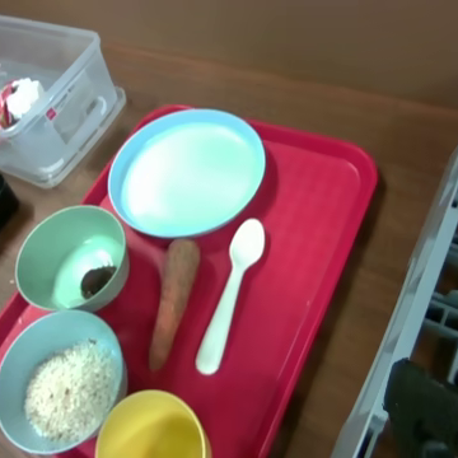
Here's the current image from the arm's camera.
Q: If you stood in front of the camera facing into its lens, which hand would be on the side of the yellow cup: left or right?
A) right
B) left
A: A
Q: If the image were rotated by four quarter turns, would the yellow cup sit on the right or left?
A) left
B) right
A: A
